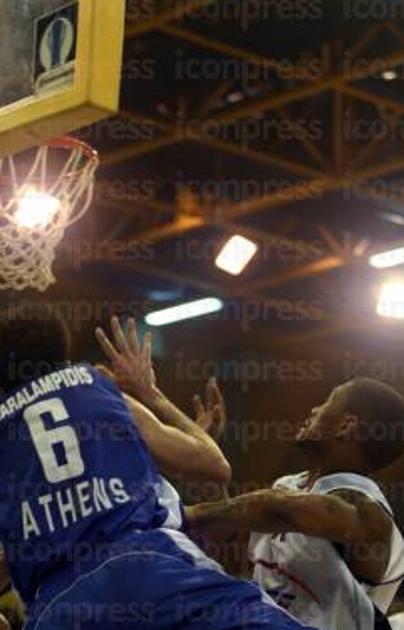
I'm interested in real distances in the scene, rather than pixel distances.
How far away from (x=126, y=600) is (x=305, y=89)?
40.3 ft

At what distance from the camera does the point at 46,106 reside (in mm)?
5123

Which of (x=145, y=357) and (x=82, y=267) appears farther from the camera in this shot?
(x=82, y=267)

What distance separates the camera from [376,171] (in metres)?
17.1

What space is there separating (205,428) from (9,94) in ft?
4.66

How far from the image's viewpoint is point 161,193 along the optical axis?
19139 mm

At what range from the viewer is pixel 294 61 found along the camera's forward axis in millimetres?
15695

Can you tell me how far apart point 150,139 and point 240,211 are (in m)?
2.14

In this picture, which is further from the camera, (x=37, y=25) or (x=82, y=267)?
(x=82, y=267)

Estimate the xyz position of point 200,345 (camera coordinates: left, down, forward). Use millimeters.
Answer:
(27, 485, 23302)

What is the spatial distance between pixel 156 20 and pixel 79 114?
9.74m

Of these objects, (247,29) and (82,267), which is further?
(82,267)

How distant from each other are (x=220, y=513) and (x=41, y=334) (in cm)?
83

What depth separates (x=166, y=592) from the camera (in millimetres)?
4203

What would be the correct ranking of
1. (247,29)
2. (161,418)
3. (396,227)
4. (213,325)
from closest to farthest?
(161,418) → (247,29) → (396,227) → (213,325)

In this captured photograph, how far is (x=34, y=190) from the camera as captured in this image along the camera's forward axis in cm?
798

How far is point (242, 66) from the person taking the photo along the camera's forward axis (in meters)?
15.9

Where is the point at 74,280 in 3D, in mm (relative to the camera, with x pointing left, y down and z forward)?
(1824, -492, 21291)

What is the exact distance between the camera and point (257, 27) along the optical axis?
1532 cm

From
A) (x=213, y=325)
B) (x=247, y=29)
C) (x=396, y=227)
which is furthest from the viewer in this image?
(x=213, y=325)

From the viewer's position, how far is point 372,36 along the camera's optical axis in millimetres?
15129

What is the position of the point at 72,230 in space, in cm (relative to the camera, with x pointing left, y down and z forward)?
(174, -114, 2008)

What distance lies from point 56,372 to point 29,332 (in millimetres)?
171
